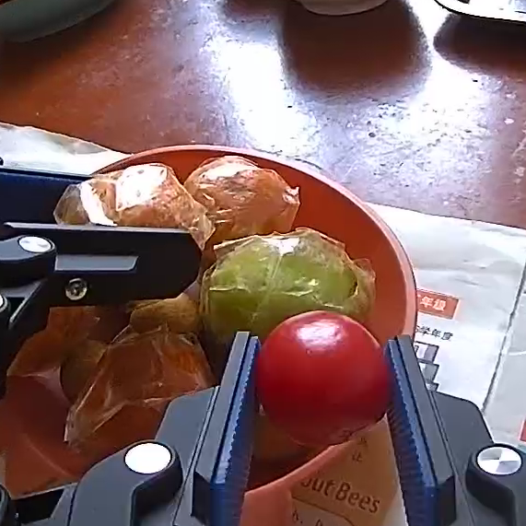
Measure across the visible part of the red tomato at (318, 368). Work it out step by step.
Actual span: about 2.8 cm
Endpoints: (304, 314), (338, 443)
Span in pixels = sqrt((338 - 304)^2 + (443 - 314)^2) = 133 px
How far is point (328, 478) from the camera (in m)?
0.149
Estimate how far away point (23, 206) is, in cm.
15.0
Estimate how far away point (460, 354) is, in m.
0.170
